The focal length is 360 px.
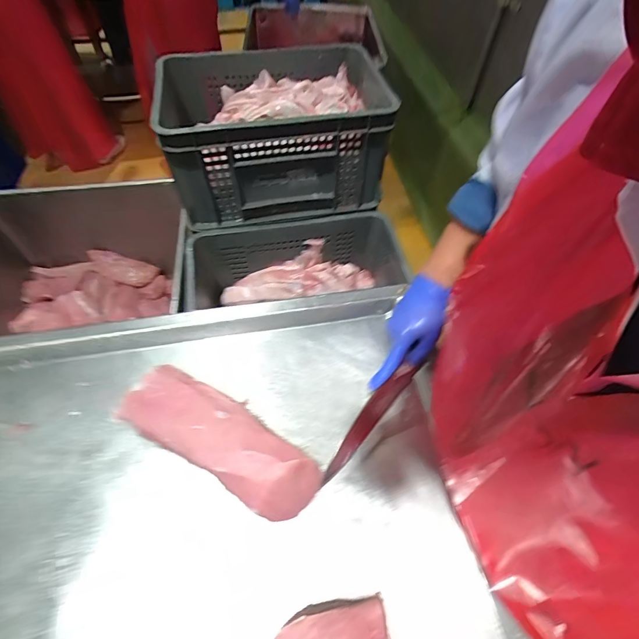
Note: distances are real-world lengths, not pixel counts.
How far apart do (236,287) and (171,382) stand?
1.625ft

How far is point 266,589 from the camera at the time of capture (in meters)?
0.45

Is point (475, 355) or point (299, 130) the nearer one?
point (475, 355)

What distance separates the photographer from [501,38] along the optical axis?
1496mm

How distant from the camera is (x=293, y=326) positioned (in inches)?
24.55

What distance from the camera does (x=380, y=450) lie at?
1.729 feet

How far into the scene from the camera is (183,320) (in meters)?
0.60

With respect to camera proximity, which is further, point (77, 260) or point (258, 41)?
point (258, 41)

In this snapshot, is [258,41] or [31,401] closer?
[31,401]

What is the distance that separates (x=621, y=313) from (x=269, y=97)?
37.42 inches

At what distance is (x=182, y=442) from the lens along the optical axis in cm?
48.6

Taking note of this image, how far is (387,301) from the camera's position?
25.33 inches

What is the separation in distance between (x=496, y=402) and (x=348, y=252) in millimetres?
753

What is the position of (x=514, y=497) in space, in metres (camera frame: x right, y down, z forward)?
(0.174, 0.158, 0.317)

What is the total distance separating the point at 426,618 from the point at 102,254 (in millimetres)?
1373

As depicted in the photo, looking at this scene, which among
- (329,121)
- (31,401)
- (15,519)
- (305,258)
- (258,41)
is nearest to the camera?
(15,519)

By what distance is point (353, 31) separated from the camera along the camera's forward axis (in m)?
2.17

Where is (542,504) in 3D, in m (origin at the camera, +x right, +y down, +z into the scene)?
(0.177, 0.147, 0.283)

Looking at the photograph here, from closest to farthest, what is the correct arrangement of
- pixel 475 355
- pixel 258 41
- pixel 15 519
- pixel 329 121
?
pixel 475 355, pixel 15 519, pixel 329 121, pixel 258 41

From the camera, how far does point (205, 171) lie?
0.77 m

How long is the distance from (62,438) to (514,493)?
0.59m

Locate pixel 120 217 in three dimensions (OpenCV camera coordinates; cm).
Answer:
(-67.0, -34.3, 119.8)

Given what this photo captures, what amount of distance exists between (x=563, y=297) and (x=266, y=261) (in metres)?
0.80
